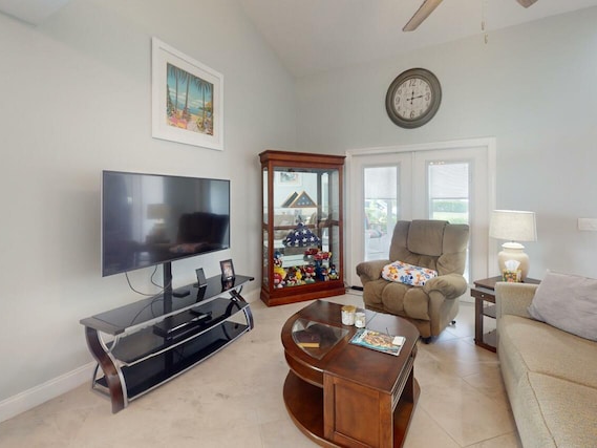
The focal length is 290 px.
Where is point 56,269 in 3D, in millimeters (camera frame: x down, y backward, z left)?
(292, -1954, 1568)

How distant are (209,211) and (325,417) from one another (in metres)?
1.91

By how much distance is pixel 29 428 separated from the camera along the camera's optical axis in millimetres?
1674

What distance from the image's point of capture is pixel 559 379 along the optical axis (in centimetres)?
121

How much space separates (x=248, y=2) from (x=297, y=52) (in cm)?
85

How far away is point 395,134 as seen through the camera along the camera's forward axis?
369 cm

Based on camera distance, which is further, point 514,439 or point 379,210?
point 379,210

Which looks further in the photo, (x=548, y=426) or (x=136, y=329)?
(x=136, y=329)

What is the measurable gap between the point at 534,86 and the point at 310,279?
10.7 feet

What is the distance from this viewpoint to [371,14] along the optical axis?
3.16 meters

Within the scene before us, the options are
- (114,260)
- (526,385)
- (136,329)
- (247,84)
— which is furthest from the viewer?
(247,84)

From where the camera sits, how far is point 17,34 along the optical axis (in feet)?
5.75

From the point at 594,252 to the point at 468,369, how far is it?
193 cm

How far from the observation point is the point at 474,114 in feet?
10.5

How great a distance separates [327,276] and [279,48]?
3150 millimetres

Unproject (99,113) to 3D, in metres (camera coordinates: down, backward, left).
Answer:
(-0.79, -2.14, 1.42)

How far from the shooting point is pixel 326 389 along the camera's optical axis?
139 centimetres

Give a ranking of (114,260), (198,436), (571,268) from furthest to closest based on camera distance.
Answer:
(571,268) > (114,260) > (198,436)

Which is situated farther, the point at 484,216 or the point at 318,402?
the point at 484,216

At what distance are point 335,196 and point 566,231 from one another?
2.50m

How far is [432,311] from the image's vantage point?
2331mm

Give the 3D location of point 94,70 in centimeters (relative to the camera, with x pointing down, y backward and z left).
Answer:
(-108, -211, 143)

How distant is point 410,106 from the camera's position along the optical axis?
140 inches
